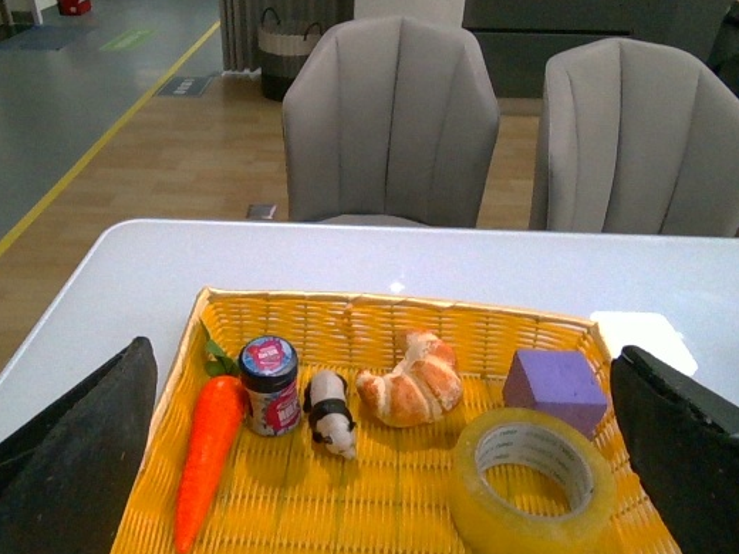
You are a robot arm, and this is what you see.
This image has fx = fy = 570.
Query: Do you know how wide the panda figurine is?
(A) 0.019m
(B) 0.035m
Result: (B) 0.035m
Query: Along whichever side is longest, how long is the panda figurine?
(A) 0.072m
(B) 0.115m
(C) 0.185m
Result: (A) 0.072m
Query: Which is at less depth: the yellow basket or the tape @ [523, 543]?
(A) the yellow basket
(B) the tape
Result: (B) the tape
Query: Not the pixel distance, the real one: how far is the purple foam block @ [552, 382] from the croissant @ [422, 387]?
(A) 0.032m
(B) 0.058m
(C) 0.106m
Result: (C) 0.106m
